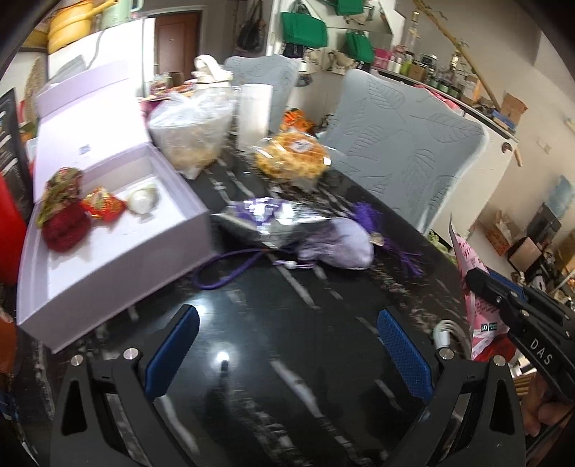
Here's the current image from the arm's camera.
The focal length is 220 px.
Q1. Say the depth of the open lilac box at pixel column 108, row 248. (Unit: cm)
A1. 20.0

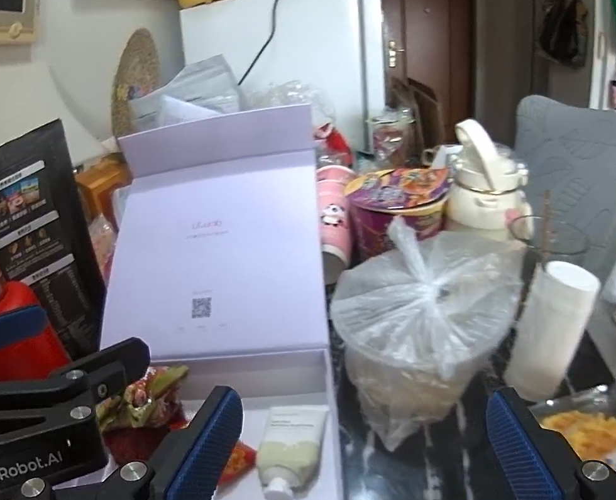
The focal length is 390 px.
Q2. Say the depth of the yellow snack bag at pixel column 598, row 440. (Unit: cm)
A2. 18.3

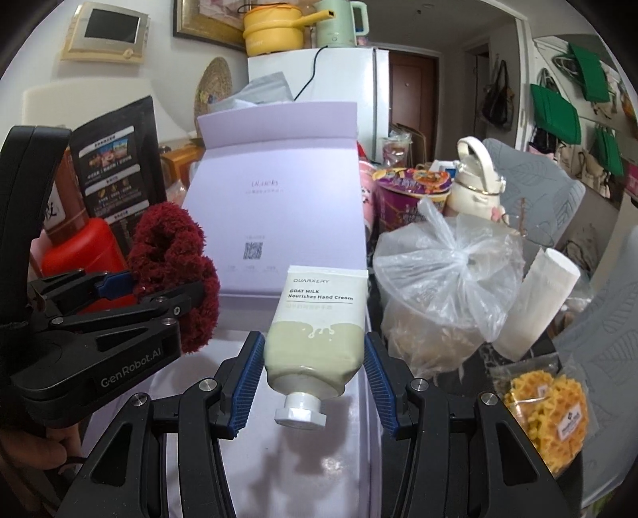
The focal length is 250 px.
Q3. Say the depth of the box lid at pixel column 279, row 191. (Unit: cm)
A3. 27.1

